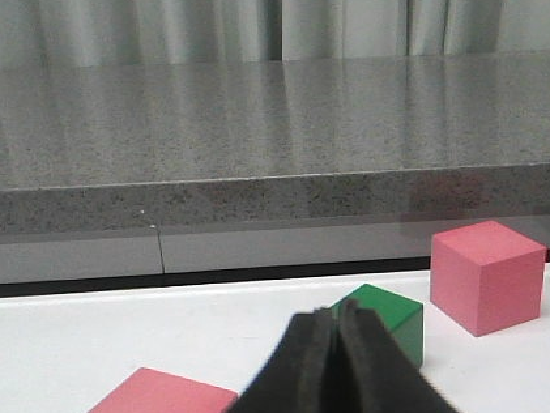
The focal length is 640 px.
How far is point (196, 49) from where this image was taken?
1104 mm

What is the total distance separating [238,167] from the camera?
547mm

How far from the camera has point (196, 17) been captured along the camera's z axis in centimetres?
108.8

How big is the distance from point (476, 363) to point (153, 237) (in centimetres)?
28.1

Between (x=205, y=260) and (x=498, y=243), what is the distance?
0.808 ft

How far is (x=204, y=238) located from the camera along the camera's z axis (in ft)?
1.810

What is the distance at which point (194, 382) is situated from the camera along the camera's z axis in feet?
1.118

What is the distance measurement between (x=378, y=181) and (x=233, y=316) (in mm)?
159

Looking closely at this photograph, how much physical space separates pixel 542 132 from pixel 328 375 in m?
0.556

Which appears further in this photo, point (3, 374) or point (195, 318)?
point (195, 318)

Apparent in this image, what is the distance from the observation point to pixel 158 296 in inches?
21.48

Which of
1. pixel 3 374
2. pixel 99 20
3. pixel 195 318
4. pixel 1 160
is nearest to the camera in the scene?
pixel 3 374

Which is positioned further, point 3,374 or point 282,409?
point 3,374

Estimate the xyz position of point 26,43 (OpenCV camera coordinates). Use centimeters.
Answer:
(-40.8, -27.0, 111.0)

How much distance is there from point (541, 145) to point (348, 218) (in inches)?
7.34

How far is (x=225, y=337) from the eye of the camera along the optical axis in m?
0.480

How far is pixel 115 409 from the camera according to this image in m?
0.326

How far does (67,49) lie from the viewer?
111.0 cm

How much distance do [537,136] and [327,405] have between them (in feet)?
1.804

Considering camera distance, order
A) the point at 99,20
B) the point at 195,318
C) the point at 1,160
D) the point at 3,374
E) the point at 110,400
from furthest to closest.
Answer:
1. the point at 99,20
2. the point at 1,160
3. the point at 195,318
4. the point at 3,374
5. the point at 110,400

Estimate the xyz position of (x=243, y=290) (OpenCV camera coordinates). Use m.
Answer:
(-0.026, 0.071, 0.544)

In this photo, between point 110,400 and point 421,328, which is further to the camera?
point 421,328

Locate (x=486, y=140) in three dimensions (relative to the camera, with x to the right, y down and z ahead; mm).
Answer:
(196, -61, 580)
